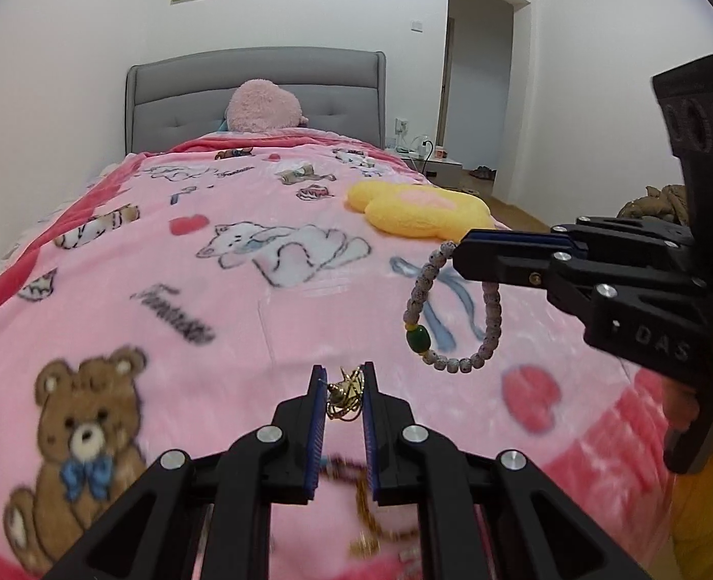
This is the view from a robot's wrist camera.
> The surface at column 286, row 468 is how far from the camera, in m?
0.067
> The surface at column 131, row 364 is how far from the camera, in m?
0.244
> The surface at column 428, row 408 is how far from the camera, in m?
0.251
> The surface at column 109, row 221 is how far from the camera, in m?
0.503
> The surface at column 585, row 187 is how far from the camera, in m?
1.771
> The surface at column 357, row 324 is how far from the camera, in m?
0.338
